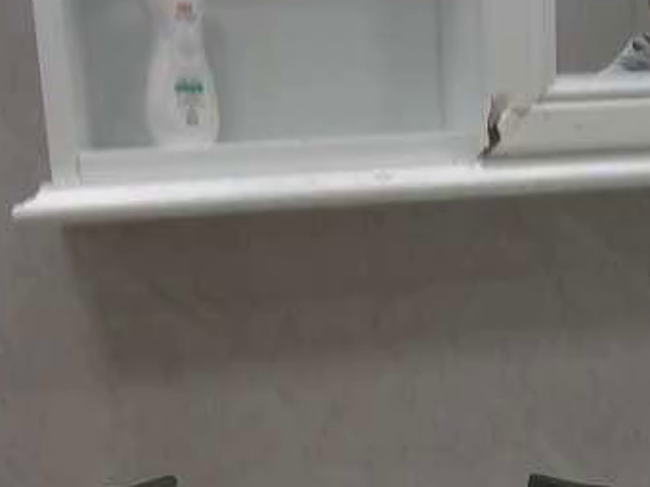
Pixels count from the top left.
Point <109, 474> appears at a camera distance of 0.578 m.
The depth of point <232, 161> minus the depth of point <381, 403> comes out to -0.128 m.
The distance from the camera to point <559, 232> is 0.616 m.
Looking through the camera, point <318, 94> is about 0.590 m away.
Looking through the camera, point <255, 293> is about 0.585 m away.
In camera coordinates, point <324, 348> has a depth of 0.595 m.
